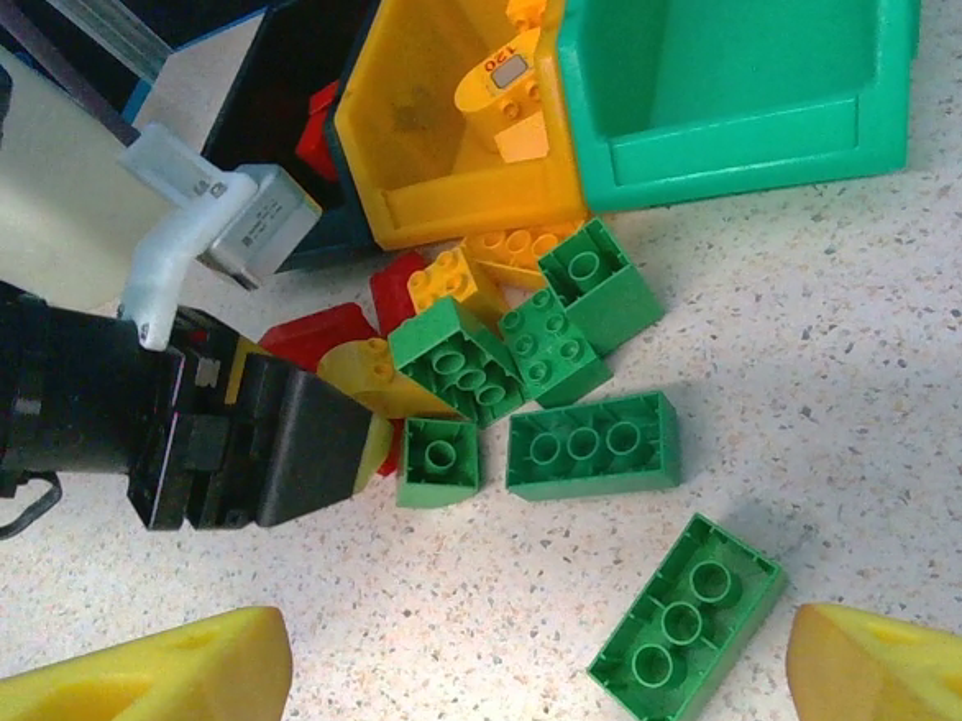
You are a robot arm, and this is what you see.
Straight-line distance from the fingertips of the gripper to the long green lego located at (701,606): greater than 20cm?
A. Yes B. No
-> B.
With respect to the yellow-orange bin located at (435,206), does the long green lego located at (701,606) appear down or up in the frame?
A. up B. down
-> B.
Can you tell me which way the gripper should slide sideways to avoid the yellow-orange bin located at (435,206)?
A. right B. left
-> A.
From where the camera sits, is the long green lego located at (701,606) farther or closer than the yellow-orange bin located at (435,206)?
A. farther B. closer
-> B.
